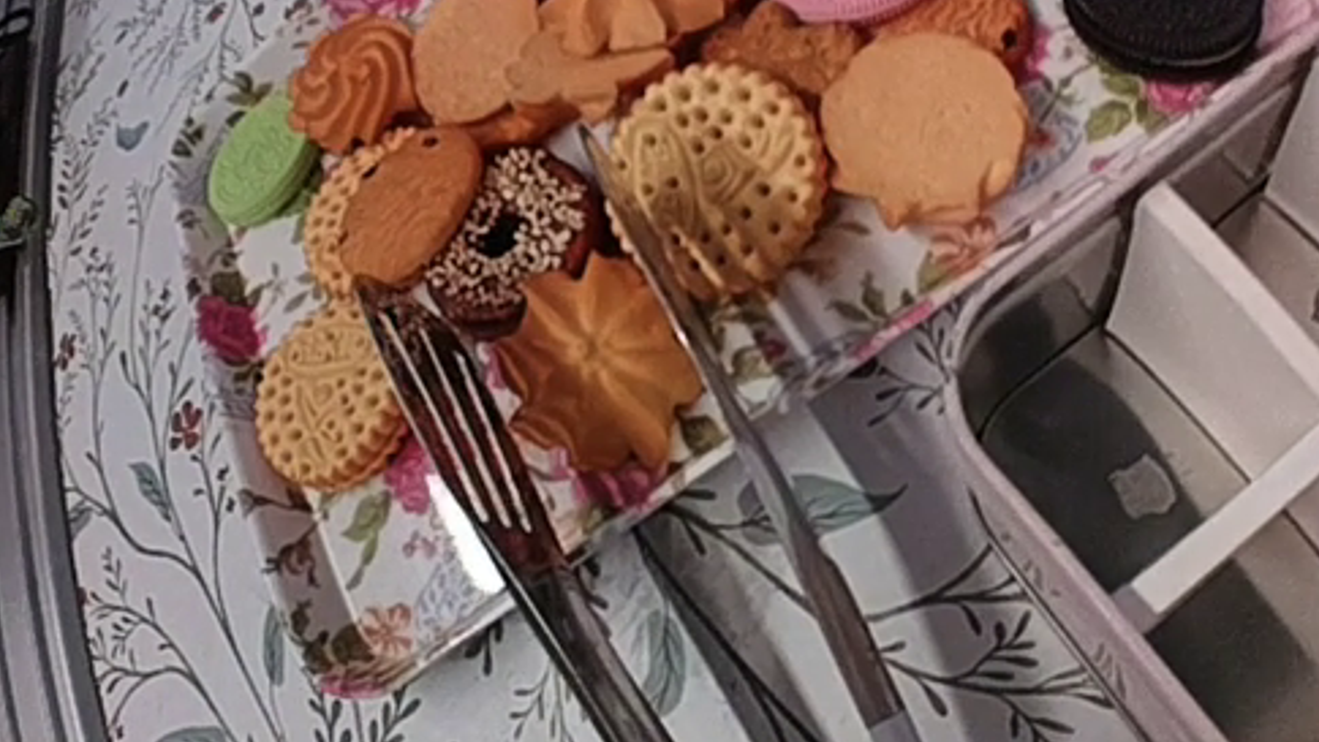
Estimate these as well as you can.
- If an object at the centre and the tan cookie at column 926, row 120 were listed from left to right, would the tan cookie be listed after or before the centre object?
- after
- Would the floral tray at column 376, row 591 mostly fit inside a crop of the image's left half?
- yes
- Does hugging the left side of the frame give more or less clearance from the floral tray at column 376, row 591 than hugging the right side?
- less
- Suppose the picture is shown in a mirror. Does the tan cookie then appear on the left?
- yes
